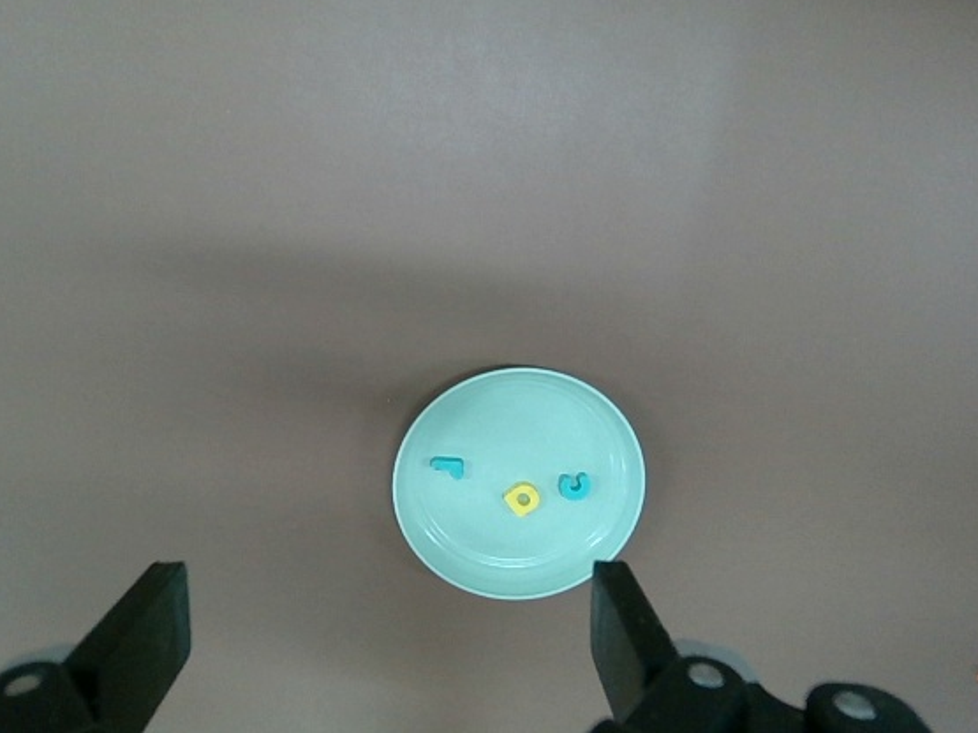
Q: How far across, left or right, is the green plate at pixel column 466, row 548 from the jaws? Answer in millimetres.
A: 35 millimeters right
Q: Checking: how far is the green plate at pixel column 466, row 548 from my camera right now? Answer in millimetres.
A: 561 millimeters
